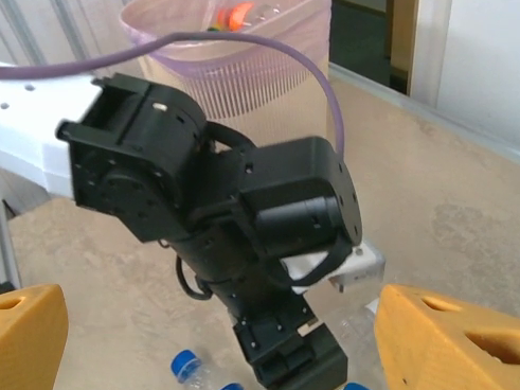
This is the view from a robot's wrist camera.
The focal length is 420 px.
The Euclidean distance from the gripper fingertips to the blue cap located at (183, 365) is 40.7 centimeters.
